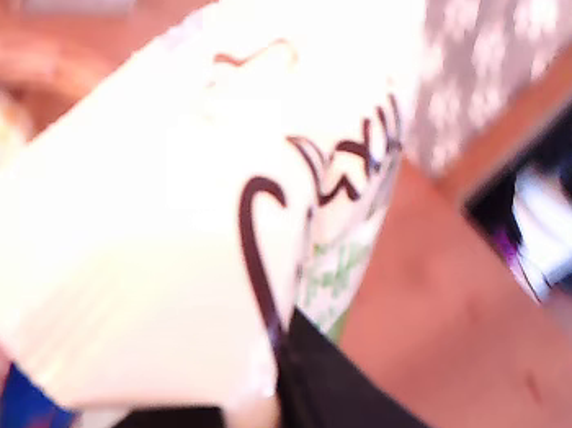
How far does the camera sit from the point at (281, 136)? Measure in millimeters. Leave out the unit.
102
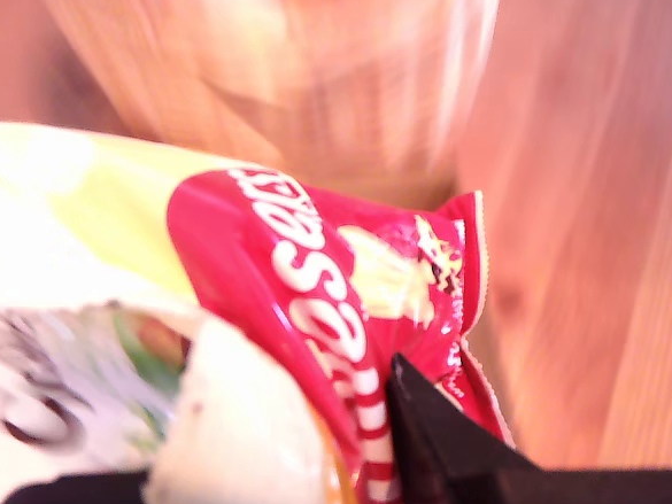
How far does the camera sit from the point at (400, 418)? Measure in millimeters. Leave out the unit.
102
